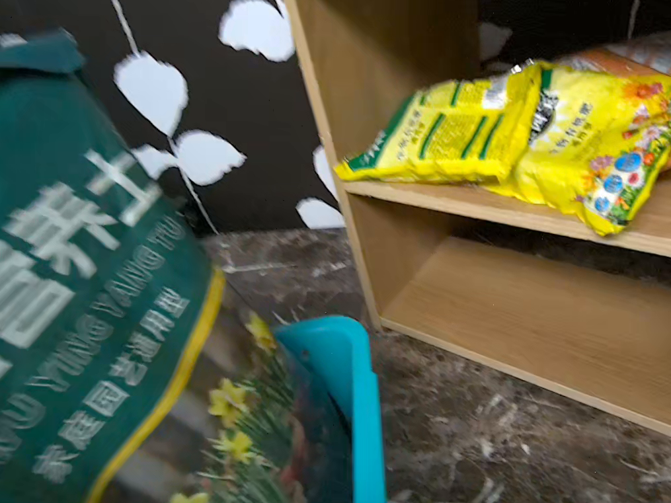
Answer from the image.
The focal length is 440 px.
The camera is separated from point (564, 425) by 33 centimeters.
Relative to the camera, point (167, 105) sits at a depth of 67 centimeters.
Point (151, 389) is at a depth of 21 centimeters.
From the viewpoint of this photo, point (298, 212) is 70 centimeters away.
